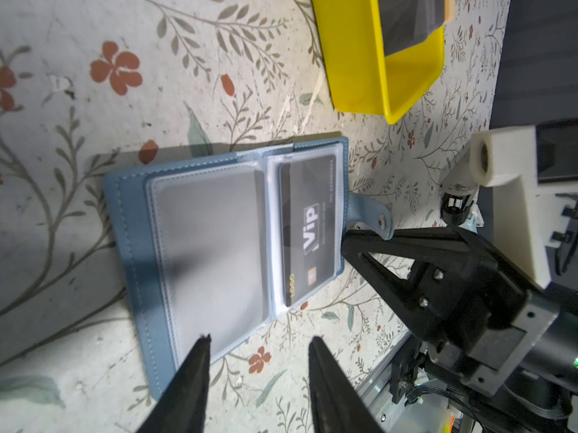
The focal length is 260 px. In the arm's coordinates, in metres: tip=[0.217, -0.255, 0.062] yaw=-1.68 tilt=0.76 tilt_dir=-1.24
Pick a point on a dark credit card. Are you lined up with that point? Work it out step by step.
Dark credit card: pixel (307, 177)
Going straight down, the gripper lands at: (204, 306)
Error right in the picture ≈ 0.072 m
Error up in the picture ≈ 0.056 m
Picture right, in the arm's axes = (cos(yaw), sin(yaw)) = (cos(-1.68), sin(-1.68)) = (-0.109, -0.994)
Picture up, in the arm's axes = (-sin(yaw), cos(yaw)) = (0.994, -0.109)
Move = error right × picture right + error up × picture up = 0.072 × (-0.109, -0.994) + 0.056 × (0.994, -0.109) = (0.048, -0.078) m
New position = tip + move = (0.217, -0.255) + (0.048, -0.078) = (0.265, -0.333) m
Length of the move = √(0.048² + (-0.078)²) = 0.092 m
Lined up (within 0.02 m)? 0.092 ≥ 0.02, so no
